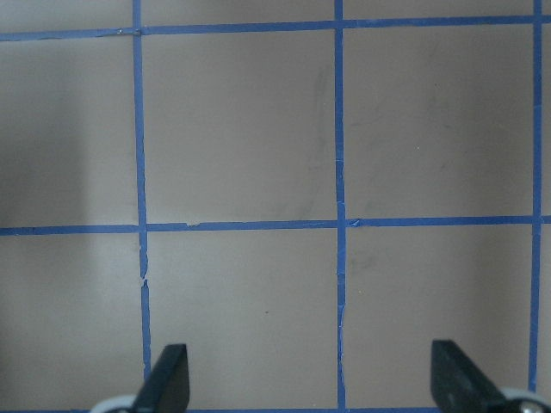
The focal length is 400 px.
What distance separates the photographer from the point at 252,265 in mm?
491

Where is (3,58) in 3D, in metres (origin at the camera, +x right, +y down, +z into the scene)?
(-0.331, -0.181, 0.482)

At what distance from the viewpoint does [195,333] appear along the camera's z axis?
1.632ft

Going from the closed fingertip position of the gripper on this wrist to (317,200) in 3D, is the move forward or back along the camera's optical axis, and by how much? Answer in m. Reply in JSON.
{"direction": "forward", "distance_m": 0.325}

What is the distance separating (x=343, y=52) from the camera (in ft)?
1.556

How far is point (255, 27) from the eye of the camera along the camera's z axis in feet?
1.556

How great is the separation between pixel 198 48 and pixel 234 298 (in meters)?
0.306

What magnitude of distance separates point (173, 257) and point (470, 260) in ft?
1.190

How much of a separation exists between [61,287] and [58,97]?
234 millimetres

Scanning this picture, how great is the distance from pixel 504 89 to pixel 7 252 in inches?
25.06

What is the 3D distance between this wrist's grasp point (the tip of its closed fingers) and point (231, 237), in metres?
0.337

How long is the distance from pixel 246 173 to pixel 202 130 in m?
0.074

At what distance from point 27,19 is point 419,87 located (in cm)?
47.8

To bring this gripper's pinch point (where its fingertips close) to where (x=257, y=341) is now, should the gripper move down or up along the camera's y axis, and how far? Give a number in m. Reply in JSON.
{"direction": "down", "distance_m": 0.108}

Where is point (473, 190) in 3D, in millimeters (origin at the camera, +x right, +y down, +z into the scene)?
(237, -21, 481)

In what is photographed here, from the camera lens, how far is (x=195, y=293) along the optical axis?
49.4 centimetres

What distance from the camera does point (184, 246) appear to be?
0.491 m

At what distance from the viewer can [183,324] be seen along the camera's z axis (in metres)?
0.497

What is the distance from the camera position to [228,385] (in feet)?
1.641

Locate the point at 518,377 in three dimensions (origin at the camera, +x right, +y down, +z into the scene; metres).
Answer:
(0.300, 0.210, 0.492)

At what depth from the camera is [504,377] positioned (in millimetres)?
492

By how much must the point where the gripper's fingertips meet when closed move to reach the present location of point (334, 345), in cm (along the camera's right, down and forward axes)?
(5.9, 11.3, 33.4)
